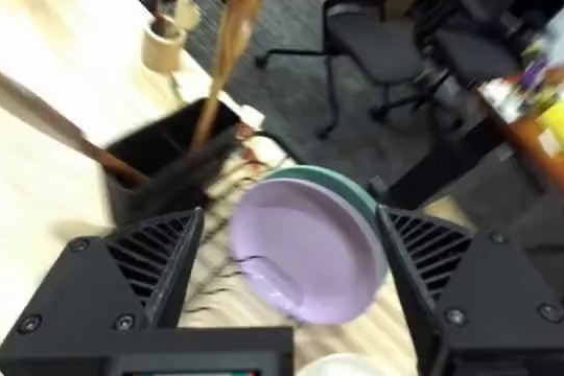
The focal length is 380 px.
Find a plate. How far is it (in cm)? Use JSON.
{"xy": [303, 251], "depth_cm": 42.4}
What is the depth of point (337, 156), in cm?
197.2
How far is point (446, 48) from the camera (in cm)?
205.1
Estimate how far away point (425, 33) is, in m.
2.175
